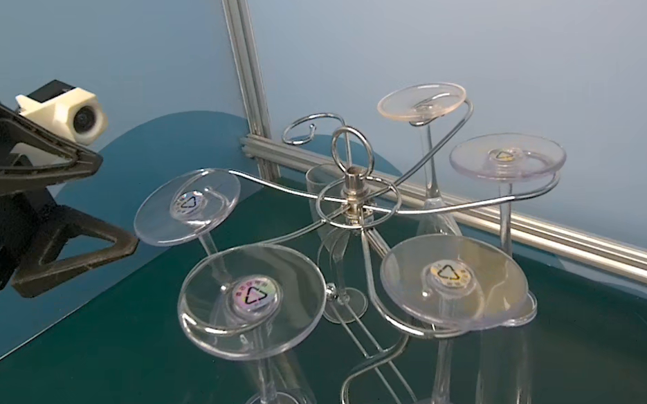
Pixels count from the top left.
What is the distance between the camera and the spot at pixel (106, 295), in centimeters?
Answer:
80.8
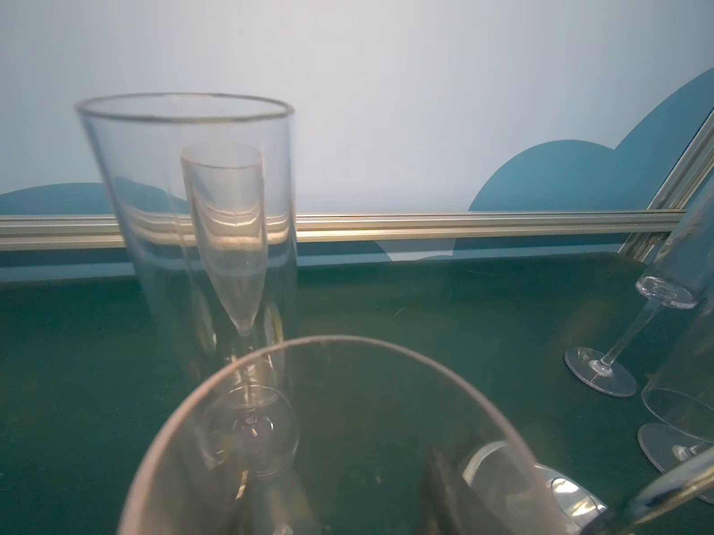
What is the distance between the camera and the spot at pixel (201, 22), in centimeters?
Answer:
31.8
